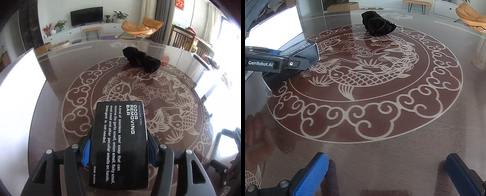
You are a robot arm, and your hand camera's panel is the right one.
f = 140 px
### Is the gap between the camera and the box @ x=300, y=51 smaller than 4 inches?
No.

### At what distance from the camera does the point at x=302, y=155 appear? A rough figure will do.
Roughly 12 centimeters from the viewpoint.

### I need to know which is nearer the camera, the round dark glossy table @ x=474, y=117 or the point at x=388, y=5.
The round dark glossy table @ x=474, y=117, by the look of it.

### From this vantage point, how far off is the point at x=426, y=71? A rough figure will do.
Depth: 17 centimeters.

